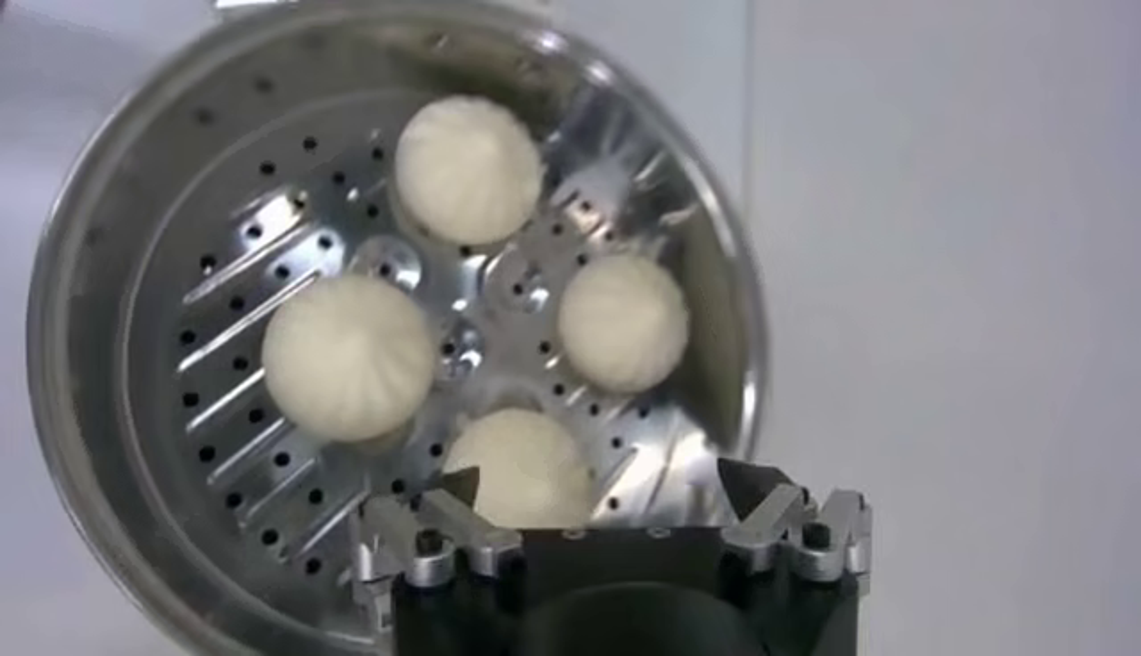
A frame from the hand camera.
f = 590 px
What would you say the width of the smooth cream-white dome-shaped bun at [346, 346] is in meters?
0.070 metres

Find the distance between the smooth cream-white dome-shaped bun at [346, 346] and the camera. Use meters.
0.239 metres

